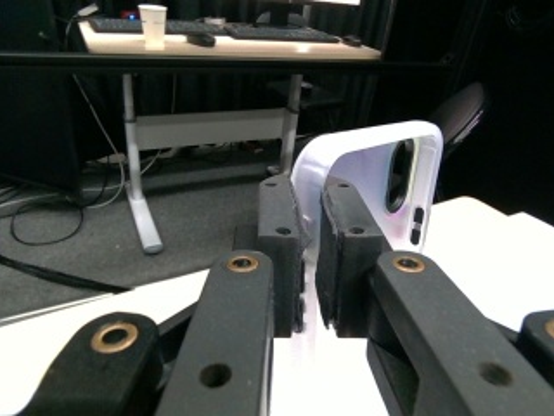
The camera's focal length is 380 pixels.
[request] Depth to point x=163, y=226, please. In m, please. A rough figure will do.
[reply] 1.6 m
[request] Depth to point x=28, y=137, please. In m, please. A rough figure will do.
[reply] 1.4 m
[request] Depth to point x=103, y=94, please. In m, please. A rough figure will do.
[reply] 1.7 m
[request] Depth to point x=52, y=196, please. In m, please. A rough figure will do.
[reply] 1.7 m
[request] Depth to point x=277, y=28, please. In m, please. A rough figure will do.
[reply] 1.5 m
[request] Depth to point x=289, y=153, please. In m, please. A rough figure will do.
[reply] 1.9 m
[request] How far into the scene is point x=198, y=129, counting from the camera, in m? A rough figure will do.
[reply] 1.7 m
